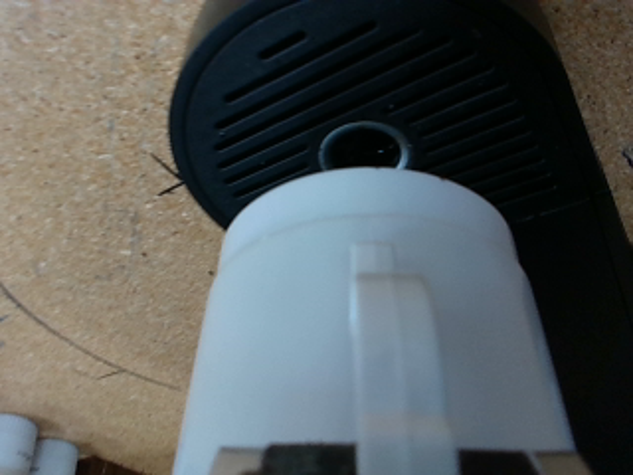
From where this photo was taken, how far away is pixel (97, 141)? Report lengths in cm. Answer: I'd say 22 cm.
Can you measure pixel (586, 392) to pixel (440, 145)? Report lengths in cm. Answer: Best guess: 8 cm.
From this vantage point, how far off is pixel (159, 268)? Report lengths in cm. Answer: Its depth is about 28 cm.
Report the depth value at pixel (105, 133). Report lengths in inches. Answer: I'd estimate 9 in.
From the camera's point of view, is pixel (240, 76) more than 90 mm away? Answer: Yes
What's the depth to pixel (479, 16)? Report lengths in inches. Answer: Estimated at 6 in.
